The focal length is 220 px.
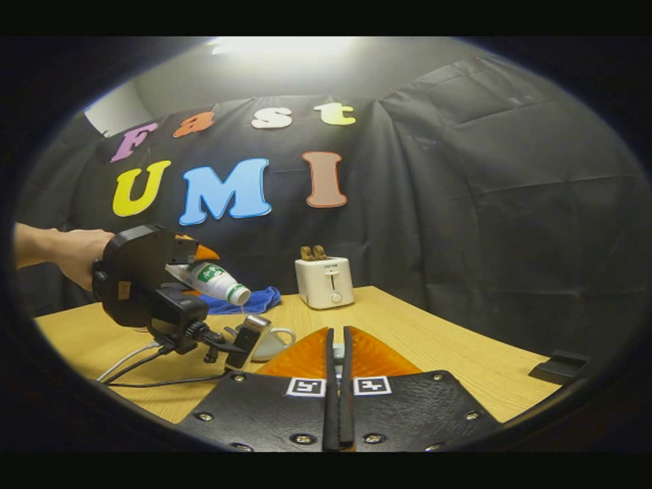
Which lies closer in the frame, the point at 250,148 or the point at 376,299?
the point at 376,299

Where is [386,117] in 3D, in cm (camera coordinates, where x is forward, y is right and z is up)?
(90.0, 30.5, 73.2)

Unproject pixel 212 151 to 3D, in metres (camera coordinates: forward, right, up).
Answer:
(0.768, -0.486, 0.462)

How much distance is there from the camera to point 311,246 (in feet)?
2.539

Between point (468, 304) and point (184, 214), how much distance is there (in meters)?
1.037

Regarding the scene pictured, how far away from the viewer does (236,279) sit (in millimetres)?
729

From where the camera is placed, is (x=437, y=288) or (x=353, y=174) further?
(x=353, y=174)

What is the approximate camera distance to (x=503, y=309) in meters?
0.420

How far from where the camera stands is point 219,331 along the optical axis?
16.18 inches

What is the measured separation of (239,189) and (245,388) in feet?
2.581

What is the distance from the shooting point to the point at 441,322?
345 millimetres

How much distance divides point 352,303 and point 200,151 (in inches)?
36.61

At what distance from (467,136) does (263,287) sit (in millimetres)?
908

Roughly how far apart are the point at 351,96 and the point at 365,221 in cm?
96.2

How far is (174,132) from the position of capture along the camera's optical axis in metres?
0.783

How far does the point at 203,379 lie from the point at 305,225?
64.2 cm

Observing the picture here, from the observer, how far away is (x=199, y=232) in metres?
0.698

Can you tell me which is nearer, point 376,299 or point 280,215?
point 376,299

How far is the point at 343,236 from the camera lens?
795mm

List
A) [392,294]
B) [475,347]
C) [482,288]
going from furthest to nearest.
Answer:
[392,294]
[482,288]
[475,347]

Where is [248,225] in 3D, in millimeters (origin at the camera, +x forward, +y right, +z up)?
(729, -274, 78)

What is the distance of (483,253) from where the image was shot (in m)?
0.491

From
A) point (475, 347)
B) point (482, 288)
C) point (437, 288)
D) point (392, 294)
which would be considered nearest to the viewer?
point (475, 347)
